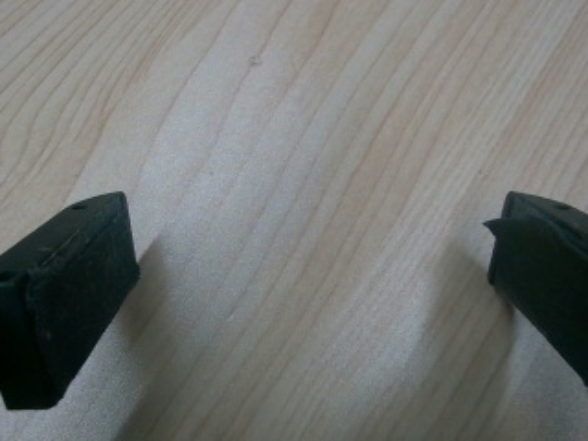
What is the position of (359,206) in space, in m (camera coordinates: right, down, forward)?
(0.017, -0.004, 0.106)

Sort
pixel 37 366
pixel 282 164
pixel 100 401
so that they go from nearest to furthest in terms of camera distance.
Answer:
pixel 37 366, pixel 100 401, pixel 282 164

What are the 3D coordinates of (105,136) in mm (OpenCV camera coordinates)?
(-54, -24, 112)

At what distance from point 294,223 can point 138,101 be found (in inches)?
2.38

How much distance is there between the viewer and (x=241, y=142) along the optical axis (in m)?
0.113

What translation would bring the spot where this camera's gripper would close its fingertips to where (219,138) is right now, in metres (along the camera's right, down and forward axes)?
(-0.023, -0.019, 0.005)

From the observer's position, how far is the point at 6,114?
115 mm

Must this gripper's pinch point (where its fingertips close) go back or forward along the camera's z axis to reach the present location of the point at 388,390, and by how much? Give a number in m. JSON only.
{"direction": "back", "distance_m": 0.019}

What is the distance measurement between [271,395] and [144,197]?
0.059 meters

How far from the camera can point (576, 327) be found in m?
0.066

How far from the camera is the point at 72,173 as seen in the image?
107 mm

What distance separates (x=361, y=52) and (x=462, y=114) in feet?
0.121

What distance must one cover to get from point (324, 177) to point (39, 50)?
0.100m

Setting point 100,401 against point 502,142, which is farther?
point 502,142

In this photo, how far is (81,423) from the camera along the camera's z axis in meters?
0.084

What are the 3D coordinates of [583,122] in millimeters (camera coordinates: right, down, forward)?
(86, -29, 119)

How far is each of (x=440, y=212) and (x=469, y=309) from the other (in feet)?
0.084

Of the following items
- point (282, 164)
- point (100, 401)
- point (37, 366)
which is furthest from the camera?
point (282, 164)

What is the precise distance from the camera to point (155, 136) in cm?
11.3

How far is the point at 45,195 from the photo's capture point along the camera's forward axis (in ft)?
0.343

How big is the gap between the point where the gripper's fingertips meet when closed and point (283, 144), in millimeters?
18

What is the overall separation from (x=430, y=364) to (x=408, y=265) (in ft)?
0.077

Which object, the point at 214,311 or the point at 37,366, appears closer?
the point at 37,366

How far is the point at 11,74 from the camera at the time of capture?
0.121 meters

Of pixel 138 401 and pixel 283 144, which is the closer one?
pixel 138 401

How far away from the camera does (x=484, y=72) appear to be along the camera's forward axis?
0.125 metres

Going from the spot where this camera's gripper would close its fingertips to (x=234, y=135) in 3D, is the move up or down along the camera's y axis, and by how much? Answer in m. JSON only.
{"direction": "up", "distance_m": 0.020}
